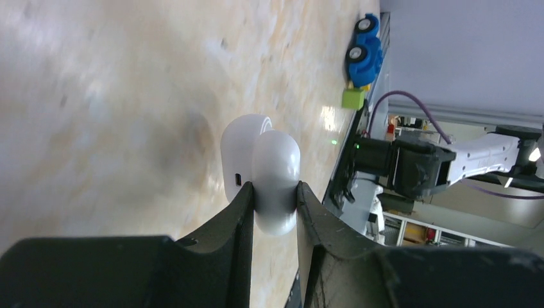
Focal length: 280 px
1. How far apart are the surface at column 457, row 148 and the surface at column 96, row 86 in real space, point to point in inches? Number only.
19
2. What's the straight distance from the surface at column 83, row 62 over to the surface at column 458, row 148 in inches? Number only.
20
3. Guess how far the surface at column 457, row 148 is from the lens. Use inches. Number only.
17
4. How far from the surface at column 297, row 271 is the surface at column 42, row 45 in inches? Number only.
14
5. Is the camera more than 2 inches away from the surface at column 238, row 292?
yes
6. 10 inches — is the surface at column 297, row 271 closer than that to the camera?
no
